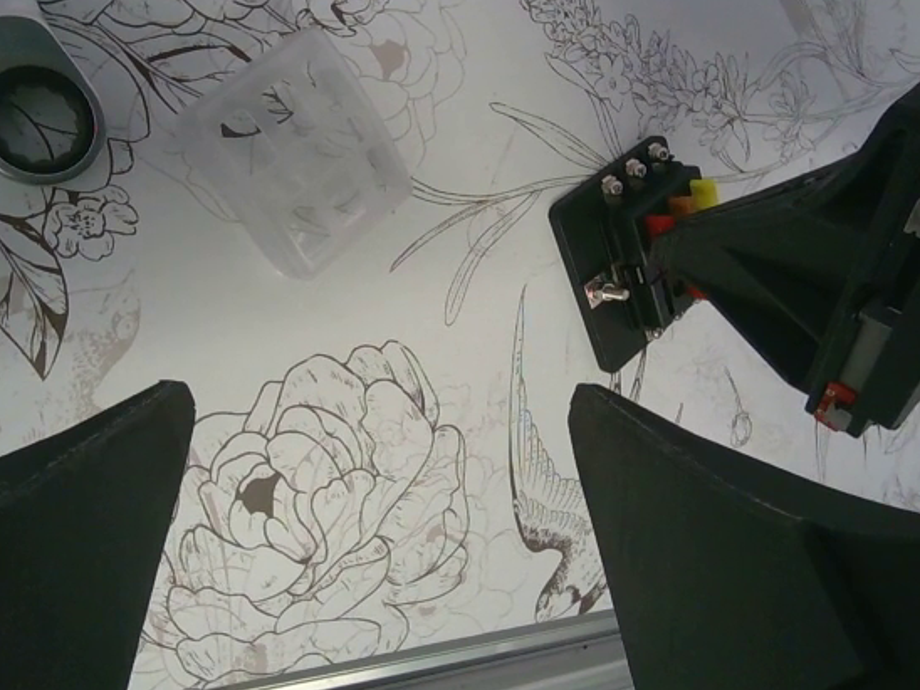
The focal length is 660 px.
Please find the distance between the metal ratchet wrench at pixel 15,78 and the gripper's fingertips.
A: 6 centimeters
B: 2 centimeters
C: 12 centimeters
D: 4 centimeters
C
